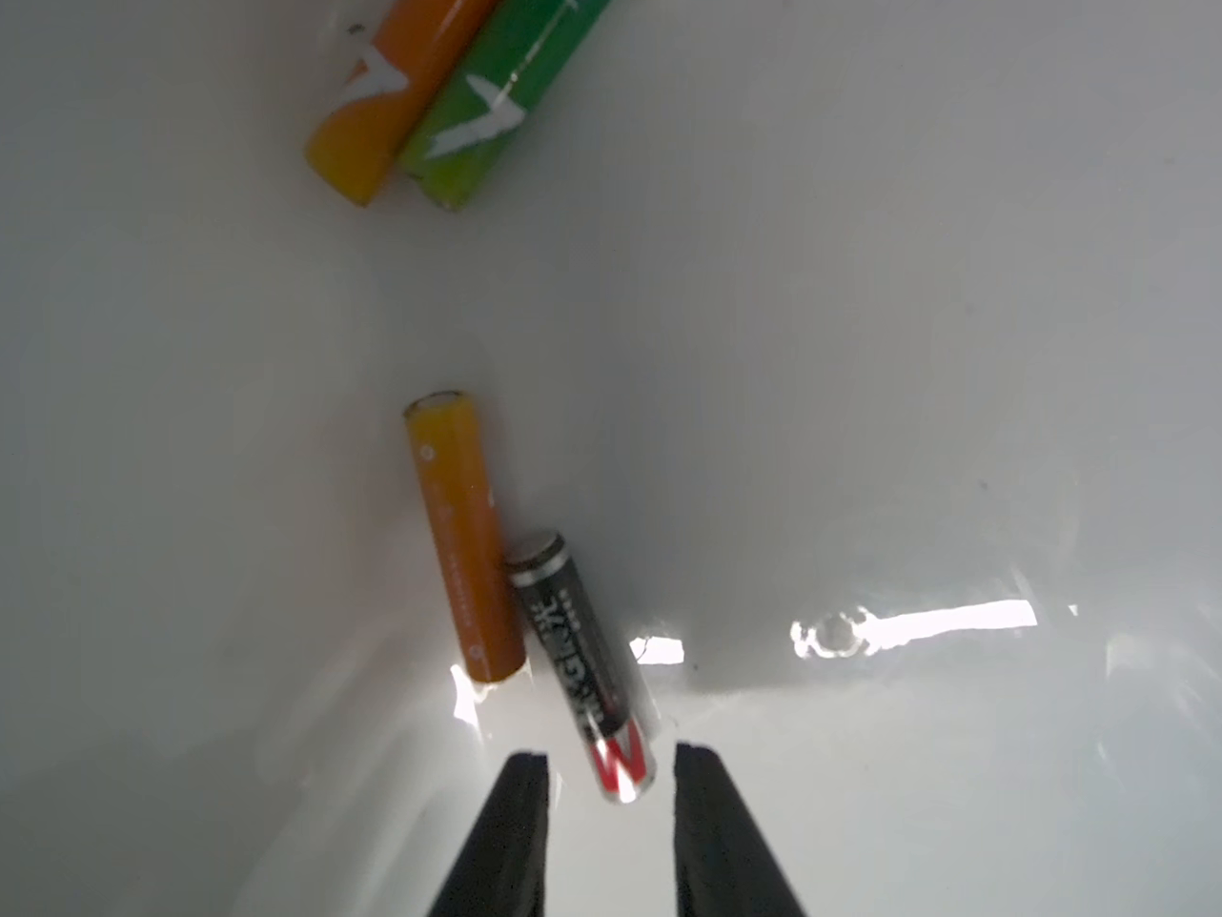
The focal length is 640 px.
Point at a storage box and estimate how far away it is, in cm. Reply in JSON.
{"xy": [1004, 338], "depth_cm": 8.5}
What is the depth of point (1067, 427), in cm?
8.7
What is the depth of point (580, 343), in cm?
9.1
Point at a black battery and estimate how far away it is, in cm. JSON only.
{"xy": [580, 653], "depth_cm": 10.2}
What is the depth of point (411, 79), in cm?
8.0
